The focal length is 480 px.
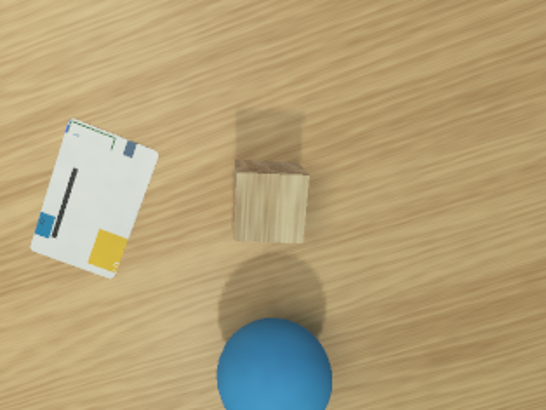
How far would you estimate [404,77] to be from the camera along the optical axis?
0.275 meters

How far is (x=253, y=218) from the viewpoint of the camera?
249 mm

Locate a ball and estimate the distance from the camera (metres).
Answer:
[273,377], 0.248 metres

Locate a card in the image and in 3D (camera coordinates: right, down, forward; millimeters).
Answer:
(93, 198), at (-107, -3, 273)

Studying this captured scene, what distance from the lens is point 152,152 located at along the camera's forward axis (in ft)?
0.885

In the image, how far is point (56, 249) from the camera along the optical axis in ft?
0.914

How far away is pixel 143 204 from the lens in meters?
0.278

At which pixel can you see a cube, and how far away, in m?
(270, 202), 0.248 m
